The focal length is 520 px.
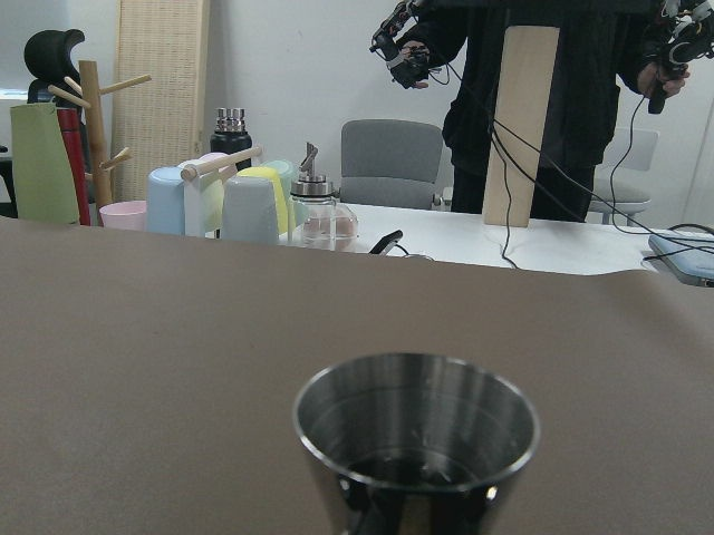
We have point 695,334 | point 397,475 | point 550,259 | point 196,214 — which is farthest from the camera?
point 550,259

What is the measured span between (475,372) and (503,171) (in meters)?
0.983

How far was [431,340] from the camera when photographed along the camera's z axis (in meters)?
0.385

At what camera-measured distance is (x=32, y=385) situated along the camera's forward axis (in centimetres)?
30.7

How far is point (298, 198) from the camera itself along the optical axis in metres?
0.613

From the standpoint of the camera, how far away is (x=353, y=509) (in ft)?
0.438

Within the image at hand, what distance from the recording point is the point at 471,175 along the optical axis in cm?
142.9

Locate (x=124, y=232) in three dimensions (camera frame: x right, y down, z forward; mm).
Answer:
(-267, -44, 594)

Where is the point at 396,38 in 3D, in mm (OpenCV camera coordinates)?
(93, -553, 1235)

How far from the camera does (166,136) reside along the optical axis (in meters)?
2.201

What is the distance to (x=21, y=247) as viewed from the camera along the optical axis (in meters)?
0.530

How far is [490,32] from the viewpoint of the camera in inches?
50.48

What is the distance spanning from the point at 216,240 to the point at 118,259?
10.8 cm

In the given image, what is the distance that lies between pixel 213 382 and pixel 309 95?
217.0 centimetres

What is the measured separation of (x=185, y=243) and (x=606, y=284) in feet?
1.437

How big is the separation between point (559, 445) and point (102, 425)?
9.62 inches

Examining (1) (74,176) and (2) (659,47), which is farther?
(2) (659,47)

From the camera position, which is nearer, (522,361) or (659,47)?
(522,361)

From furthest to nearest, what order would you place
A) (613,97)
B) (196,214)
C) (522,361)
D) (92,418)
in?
(613,97) → (196,214) → (522,361) → (92,418)

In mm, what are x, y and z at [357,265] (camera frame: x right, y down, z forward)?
(0, -5, 530)

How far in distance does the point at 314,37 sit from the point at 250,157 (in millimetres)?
1676

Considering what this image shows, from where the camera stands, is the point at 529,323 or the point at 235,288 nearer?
the point at 529,323

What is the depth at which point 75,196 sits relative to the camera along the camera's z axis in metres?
0.703
